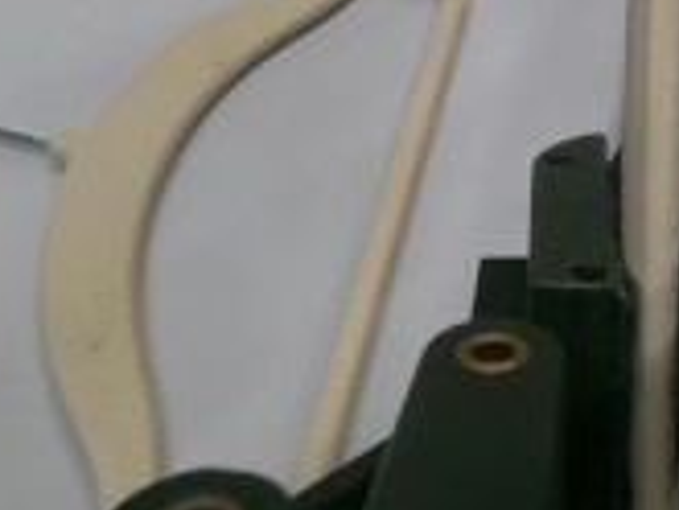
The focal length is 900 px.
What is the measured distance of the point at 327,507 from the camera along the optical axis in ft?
0.222

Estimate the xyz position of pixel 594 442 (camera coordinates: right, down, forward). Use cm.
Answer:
(2.2, 1.6, 7.7)

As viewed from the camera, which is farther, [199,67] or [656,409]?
[199,67]

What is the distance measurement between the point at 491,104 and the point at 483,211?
30 millimetres

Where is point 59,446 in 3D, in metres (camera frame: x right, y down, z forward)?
(-0.049, 0.034, 0.181)

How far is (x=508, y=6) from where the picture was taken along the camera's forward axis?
228 millimetres

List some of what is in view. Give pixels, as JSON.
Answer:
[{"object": "cream hanger", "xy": [676, 55]}]

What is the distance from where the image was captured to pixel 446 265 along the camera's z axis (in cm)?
19.5

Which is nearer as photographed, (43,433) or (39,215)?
(43,433)

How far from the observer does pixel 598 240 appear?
0.267ft

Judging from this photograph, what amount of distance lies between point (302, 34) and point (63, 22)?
0.055 meters

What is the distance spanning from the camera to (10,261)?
0.198 meters

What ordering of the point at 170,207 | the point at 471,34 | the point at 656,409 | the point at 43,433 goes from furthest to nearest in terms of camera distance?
the point at 471,34
the point at 170,207
the point at 43,433
the point at 656,409

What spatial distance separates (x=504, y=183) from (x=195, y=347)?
0.074m

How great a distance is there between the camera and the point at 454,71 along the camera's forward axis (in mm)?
218

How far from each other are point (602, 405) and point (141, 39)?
175mm

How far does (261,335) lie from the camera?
0.622 feet

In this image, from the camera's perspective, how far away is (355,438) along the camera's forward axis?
18.0cm
